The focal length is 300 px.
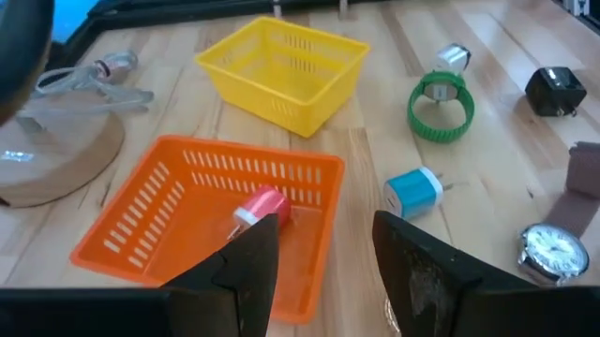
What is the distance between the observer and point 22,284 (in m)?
0.237

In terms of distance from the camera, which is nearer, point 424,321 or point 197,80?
point 424,321

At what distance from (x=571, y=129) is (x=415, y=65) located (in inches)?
6.79

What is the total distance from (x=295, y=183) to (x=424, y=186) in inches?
3.86

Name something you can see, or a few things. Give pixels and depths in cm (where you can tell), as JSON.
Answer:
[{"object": "blue plug", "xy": [412, 195], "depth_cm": 22.7}, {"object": "watch", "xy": [553, 253], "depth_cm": 20.3}, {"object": "green ring", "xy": [441, 98]}]

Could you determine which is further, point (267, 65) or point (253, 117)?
point (267, 65)

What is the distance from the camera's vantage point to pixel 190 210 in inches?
10.40

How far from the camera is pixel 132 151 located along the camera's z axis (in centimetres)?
32.3

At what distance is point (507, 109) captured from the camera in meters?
0.313

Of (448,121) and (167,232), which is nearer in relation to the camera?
(167,232)

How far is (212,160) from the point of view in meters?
0.250

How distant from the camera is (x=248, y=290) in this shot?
64mm

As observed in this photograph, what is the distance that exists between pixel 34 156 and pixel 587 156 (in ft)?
1.496

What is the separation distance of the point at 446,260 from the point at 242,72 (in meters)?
0.351

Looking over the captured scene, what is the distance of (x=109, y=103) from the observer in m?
0.341

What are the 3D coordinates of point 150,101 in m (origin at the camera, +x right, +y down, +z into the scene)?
(-0.188, -0.087, 0.375)

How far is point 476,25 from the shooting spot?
1.392ft

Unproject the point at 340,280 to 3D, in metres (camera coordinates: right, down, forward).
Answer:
(0.028, 0.079, 0.218)
